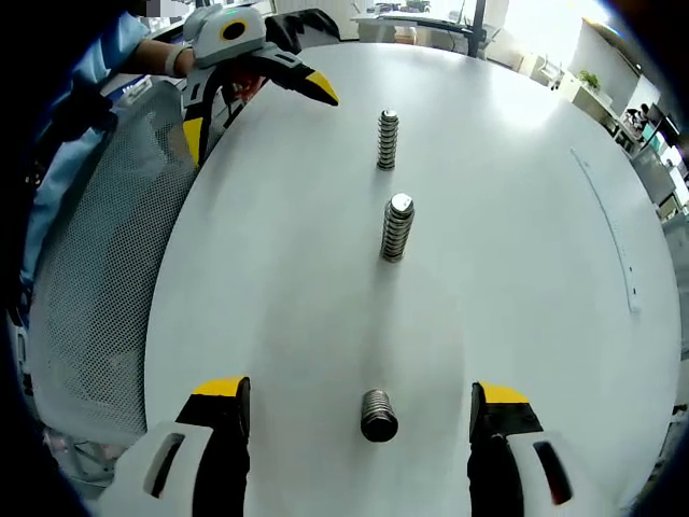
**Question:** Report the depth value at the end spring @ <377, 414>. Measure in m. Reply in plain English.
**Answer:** Close to 0.084 m.

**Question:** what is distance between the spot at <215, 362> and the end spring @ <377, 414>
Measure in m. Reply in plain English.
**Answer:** Straight line: 0.132 m.

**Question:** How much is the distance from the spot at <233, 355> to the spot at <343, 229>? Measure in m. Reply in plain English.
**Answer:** Estimated: 0.129 m.

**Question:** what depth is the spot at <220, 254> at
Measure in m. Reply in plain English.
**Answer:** Around 0.175 m.

